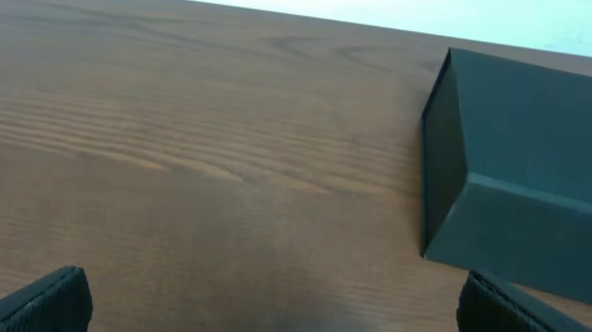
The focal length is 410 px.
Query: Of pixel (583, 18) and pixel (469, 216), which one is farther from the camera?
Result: pixel (583, 18)
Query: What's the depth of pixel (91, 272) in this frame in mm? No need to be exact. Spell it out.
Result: two hundred forty-nine millimetres
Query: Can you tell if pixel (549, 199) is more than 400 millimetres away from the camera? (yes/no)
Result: no
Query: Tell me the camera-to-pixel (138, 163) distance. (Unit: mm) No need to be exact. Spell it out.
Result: three hundred twenty-two millimetres
